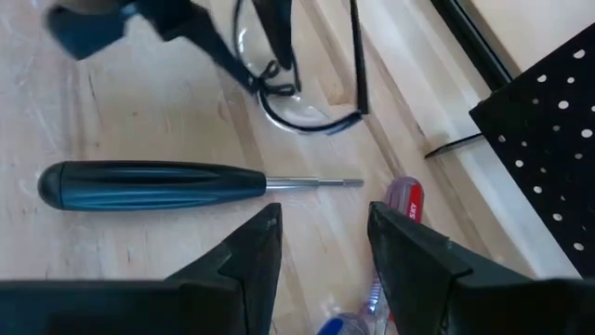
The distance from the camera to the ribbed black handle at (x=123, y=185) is 0.156 m.
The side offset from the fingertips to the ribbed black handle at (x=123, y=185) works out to 0.101 m to the left.
